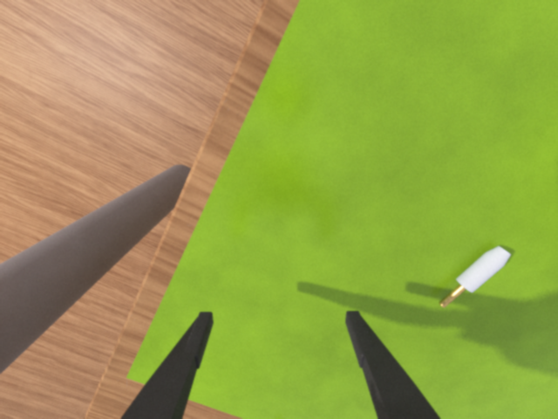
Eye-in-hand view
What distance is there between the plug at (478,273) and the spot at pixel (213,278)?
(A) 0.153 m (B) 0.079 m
(A)
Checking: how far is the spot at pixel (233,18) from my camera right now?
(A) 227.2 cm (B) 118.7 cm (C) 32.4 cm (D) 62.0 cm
(D)
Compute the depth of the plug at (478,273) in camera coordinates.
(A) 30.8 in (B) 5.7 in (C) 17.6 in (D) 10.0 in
(B)
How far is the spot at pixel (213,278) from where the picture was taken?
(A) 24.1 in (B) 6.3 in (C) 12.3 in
(B)
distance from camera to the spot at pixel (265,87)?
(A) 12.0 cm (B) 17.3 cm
(A)
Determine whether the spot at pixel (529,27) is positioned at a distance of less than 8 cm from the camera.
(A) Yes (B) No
(B)
